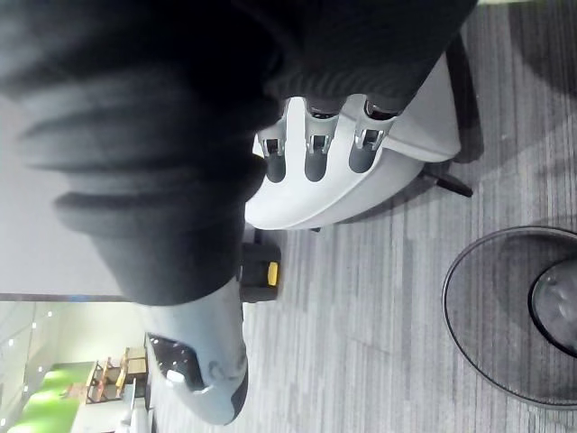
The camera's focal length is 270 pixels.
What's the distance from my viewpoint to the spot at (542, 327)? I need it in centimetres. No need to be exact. 49 centimetres.
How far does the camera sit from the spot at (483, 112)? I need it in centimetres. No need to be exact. 62 centimetres.
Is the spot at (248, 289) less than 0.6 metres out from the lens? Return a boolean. False
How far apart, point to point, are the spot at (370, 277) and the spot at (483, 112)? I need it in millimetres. 521 millimetres.
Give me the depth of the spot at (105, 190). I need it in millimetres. 48 millimetres.
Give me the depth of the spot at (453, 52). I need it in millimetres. 697 millimetres.
